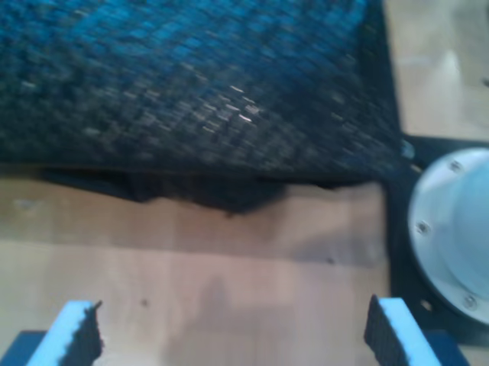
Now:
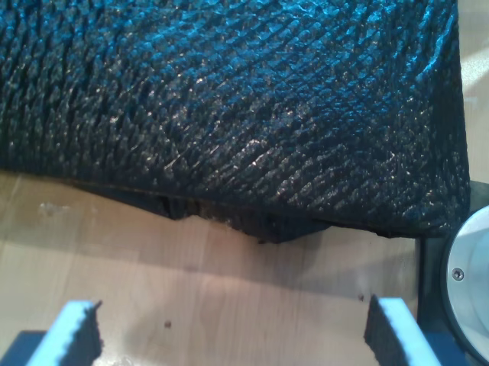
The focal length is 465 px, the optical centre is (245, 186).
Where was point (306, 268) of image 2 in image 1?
[276, 236]
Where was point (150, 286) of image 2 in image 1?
[123, 268]
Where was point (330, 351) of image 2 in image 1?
[306, 315]
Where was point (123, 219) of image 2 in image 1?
[94, 207]
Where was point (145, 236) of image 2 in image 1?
[116, 221]
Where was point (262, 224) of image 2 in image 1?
[219, 193]
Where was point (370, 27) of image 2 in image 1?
out of view
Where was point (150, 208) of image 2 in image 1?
[118, 193]
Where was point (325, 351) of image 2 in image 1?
[301, 315]
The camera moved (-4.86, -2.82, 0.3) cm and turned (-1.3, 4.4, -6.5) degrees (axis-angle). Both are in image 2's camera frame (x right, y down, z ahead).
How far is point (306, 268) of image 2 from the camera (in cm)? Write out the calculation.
Same point in image 1: (276, 236)
Lens distortion: small
Corrected for the turn = (276, 236) rotated by (1.3, -4.4, 6.5) degrees = (235, 226)
Disparity in x = 235 - 306 = -71 px
Pixels from centre = 235 - 245 = -10 px
Depth = (focal length · move right - pixels from centre · move ahead) / disparity = (465 · (-4.86) - (-10) · 0.3) / (-71) = (-2259.9 - (-3)) / (-71) = -2256.9 / (-71) = 31.8 cm
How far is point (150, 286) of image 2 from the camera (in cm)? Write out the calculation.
Same point in image 1: (123, 268)
Lens distortion: small
Corrected for the turn = (123, 268) rotated by (1.3, -4.4, 6.5) degrees = (76, 242)
Disparity in x = 76 - 150 = -74 px
Pixels from centre = 76 - 245 = -169 px
Depth = (focal length · move right - pixels from centre · move ahead) / disparity = (465 · (-4.86) - (-169) · 0.3) / (-74) = (-2259.9 - (-50.7)) / (-74) = -2209.2 / (-74) = 29.9 cm
